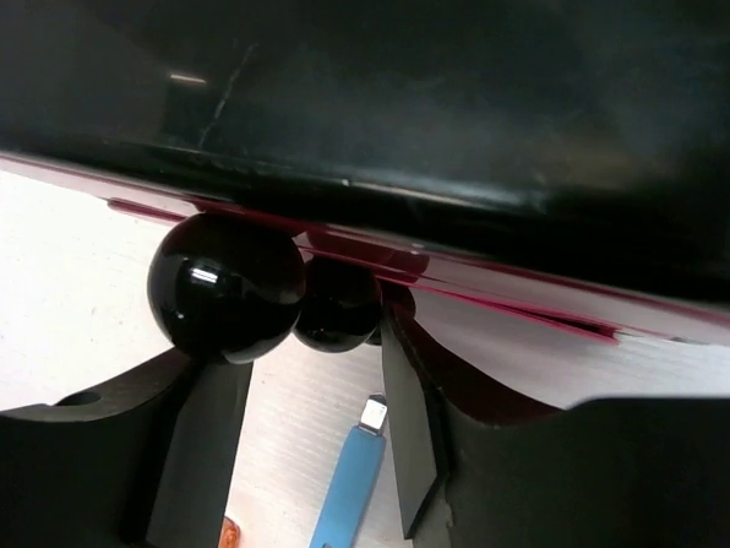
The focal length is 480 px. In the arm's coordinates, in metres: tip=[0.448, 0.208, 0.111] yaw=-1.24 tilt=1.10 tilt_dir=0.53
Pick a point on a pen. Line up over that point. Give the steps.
Pen: at (344, 488)
Spot straight below the gripper: (318, 314)
Offset right in the picture ≈ -0.023 m, after correcting for the viewing angle (in raw pixels, the point is right of the landing spot)
Offset up in the picture ≈ -0.078 m
Picture right, in the arm's axes = (cos(yaw), sin(yaw)) = (cos(-1.24), sin(-1.24)) = (0.325, -0.946)
Picture up, in the arm's axes = (-sin(yaw), cos(yaw)) = (0.946, 0.325)
Move = offset right × picture right + offset up × picture up = -0.023 × (0.325, -0.946) + (-0.078) × (0.946, 0.325) = (-0.081, -0.004) m
Goal = tip + move = (0.448, 0.208) + (-0.081, -0.004) = (0.367, 0.204) m
Distance to move = √((-0.081)² + (-0.004)²) = 0.081 m
Lined up before the move (within 0.02 m)? 0.081 ≥ 0.02, so no
